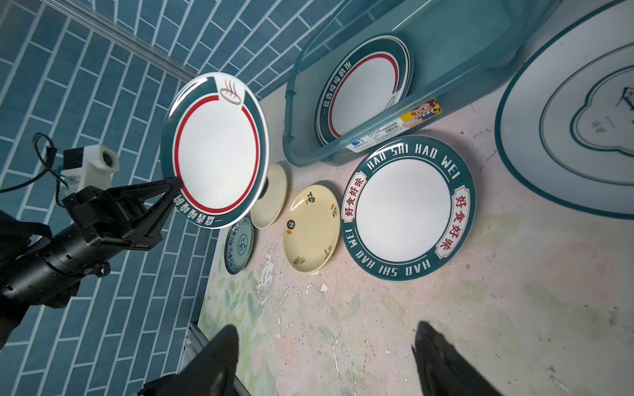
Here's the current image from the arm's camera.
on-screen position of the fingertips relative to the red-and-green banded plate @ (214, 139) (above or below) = Below.
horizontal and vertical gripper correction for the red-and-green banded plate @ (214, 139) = 5.7 inches left; 1.1 inches up.
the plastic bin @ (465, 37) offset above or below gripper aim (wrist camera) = 5.6 inches up.
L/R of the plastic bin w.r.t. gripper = Right.
